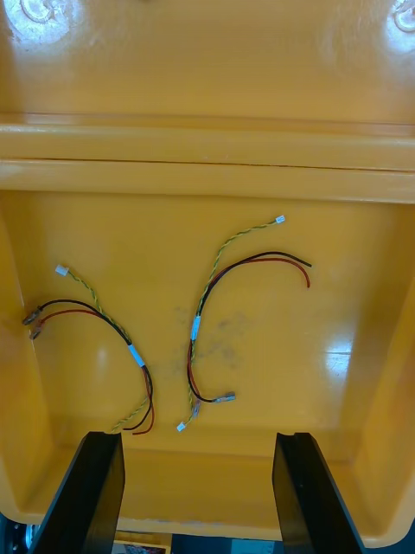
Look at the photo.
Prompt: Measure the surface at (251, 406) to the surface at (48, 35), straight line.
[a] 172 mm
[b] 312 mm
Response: [b]

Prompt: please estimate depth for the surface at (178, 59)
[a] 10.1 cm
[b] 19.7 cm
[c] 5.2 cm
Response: [b]

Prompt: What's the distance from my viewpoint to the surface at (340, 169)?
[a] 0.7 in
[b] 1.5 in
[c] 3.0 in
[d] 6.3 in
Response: [d]

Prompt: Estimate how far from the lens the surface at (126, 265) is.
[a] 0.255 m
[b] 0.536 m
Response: [a]

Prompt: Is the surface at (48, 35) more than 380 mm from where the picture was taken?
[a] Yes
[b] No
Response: [b]

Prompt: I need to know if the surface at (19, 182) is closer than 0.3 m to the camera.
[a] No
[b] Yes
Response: [b]

